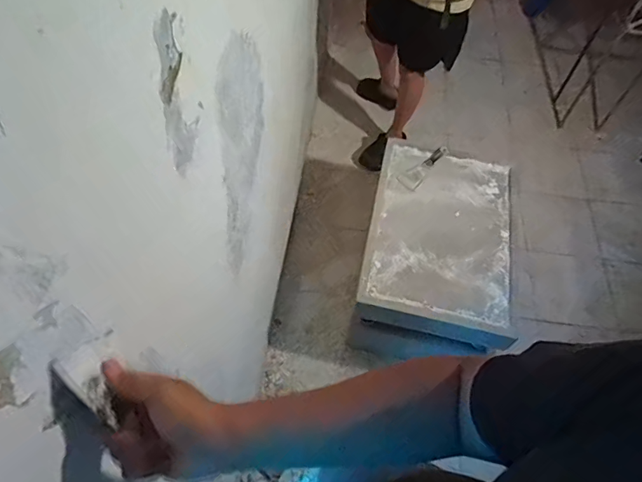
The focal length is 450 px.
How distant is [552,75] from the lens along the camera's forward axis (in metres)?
2.18

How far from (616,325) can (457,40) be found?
1.12 metres

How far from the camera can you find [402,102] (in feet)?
5.47

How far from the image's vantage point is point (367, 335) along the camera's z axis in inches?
58.85

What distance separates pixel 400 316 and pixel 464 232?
339mm

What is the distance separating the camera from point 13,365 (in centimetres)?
29.5

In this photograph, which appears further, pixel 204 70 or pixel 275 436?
pixel 204 70

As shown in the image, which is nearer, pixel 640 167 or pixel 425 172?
pixel 425 172

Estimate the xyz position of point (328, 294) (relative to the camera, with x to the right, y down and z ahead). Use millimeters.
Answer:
(28, 185, 1563)

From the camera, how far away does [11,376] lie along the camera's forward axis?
0.961 feet

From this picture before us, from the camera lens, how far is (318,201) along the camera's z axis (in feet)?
5.82

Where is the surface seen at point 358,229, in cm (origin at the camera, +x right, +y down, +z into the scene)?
(14.5, -4.3, 174.5)

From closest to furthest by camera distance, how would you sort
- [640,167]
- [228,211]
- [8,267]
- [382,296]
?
[8,267]
[228,211]
[382,296]
[640,167]

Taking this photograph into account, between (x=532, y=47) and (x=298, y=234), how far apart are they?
4.878ft

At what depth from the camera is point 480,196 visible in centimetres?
140.3

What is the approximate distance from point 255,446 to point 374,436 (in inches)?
4.01

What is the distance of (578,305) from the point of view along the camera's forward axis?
1569mm

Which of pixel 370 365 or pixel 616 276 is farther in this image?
pixel 616 276

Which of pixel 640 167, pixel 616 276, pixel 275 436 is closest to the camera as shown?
pixel 275 436

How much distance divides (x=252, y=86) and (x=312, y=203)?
3.016 feet

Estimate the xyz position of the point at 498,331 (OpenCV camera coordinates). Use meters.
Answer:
(0.462, 0.236, 1.168)

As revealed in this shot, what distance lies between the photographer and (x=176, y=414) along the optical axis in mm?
366

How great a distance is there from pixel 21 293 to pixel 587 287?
5.771ft
